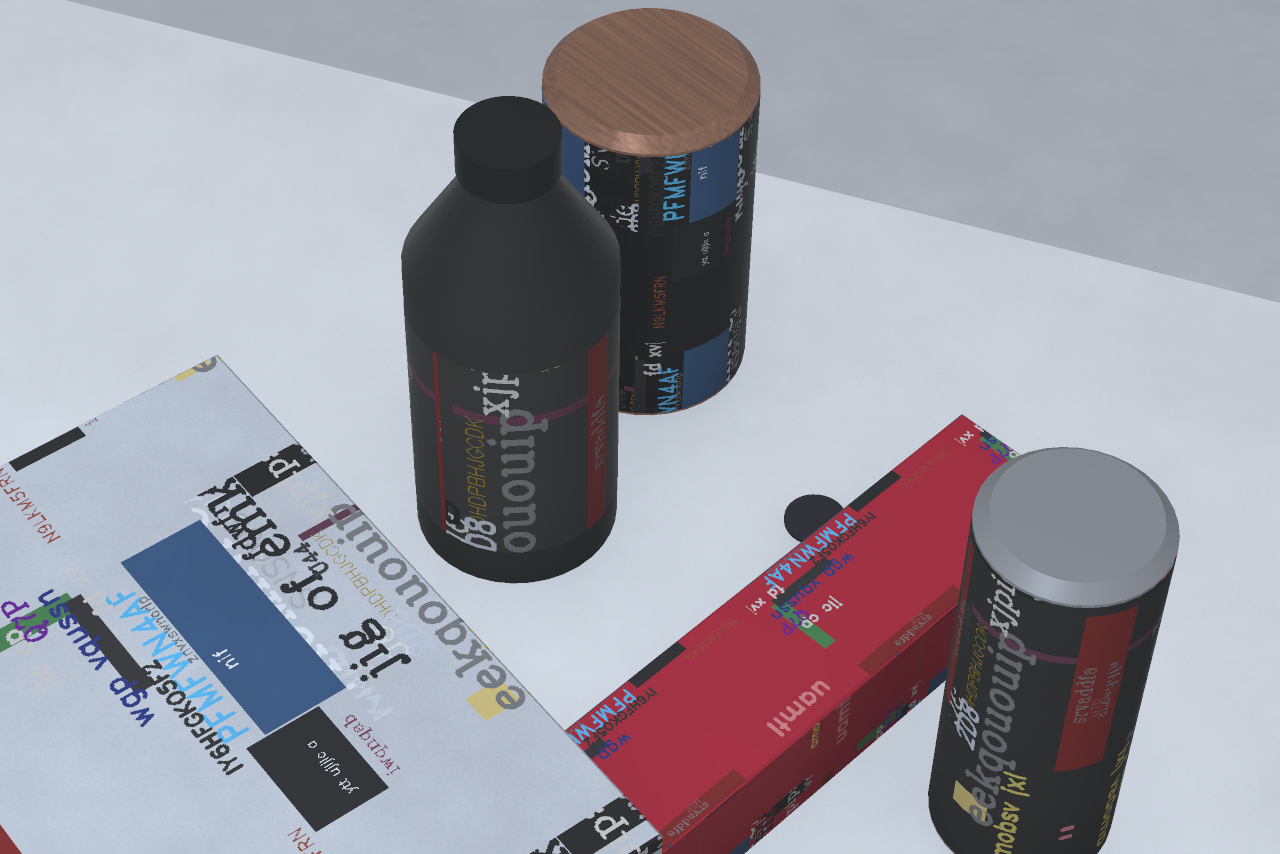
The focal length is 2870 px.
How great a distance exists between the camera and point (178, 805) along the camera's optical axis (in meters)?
0.757

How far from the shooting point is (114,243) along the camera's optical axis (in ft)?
3.224

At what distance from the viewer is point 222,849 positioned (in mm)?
748

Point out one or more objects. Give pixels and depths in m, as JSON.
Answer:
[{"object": "coin", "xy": [809, 514], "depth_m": 0.904}]

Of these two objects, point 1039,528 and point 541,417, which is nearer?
point 1039,528

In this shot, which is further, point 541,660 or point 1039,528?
point 541,660

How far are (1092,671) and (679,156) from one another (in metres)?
0.207

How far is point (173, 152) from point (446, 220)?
0.788ft

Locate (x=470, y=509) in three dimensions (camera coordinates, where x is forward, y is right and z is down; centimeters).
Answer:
(86.4, -5.1, 2.5)

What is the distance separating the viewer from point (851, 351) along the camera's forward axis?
0.954 m

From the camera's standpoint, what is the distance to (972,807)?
0.796 metres

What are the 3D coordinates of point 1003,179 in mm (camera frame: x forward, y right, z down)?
(1954, 247, -168)

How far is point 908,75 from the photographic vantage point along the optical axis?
2.024 meters

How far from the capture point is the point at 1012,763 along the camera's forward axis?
2.531 ft

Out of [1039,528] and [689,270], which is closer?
[1039,528]

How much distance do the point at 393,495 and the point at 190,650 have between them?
0.132m

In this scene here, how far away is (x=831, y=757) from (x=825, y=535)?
0.067 metres

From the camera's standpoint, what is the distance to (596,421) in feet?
2.784
